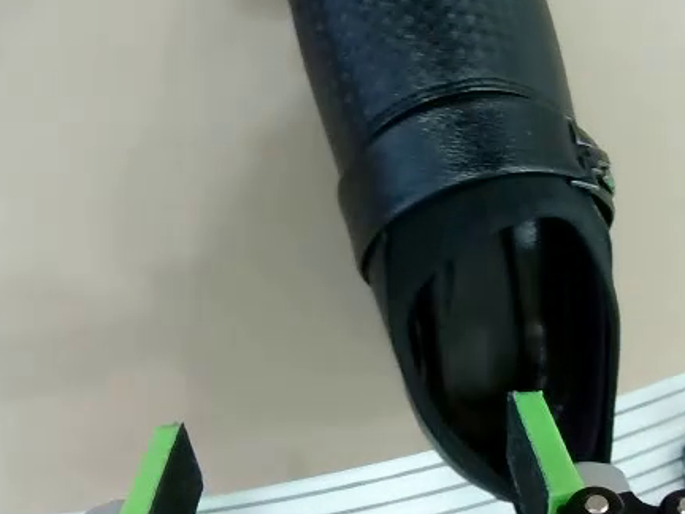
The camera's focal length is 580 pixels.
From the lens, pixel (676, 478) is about 19.2 inches away.
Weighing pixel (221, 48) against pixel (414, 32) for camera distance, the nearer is pixel (414, 32).
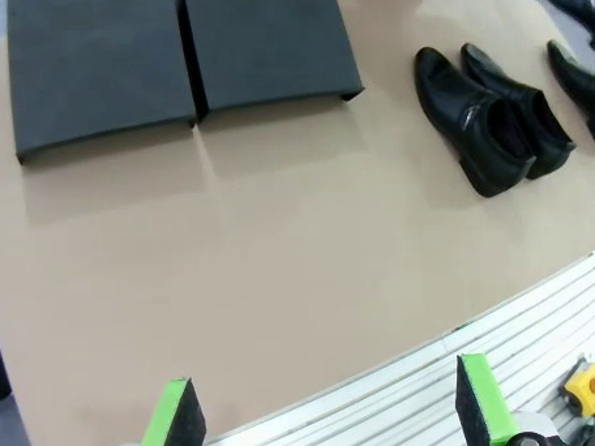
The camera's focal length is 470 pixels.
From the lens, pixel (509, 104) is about 27.4 inches away.
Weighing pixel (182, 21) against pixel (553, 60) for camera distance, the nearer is pixel (182, 21).
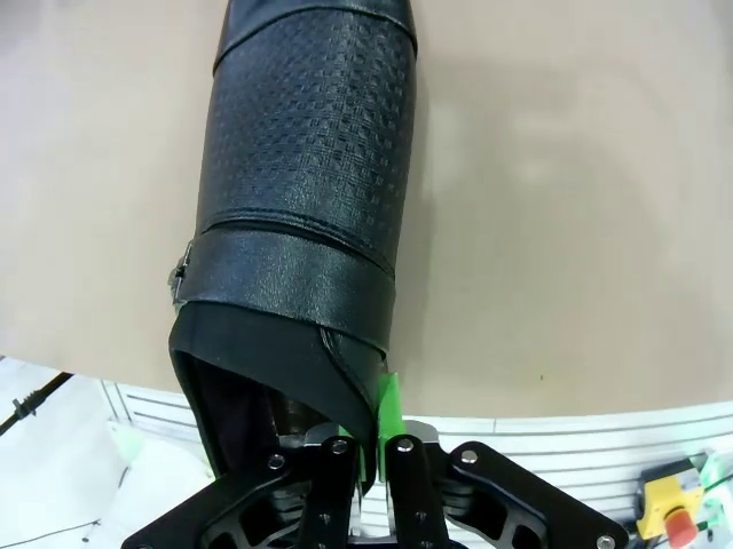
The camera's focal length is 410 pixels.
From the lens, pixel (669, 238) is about 6.7 inches away.
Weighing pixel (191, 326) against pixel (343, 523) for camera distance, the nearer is pixel (343, 523).
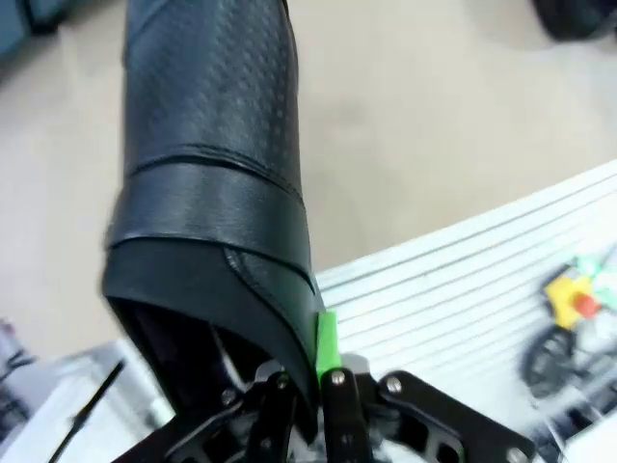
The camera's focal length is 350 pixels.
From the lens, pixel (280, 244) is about 4.1 inches away.
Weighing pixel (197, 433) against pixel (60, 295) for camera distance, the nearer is pixel (197, 433).
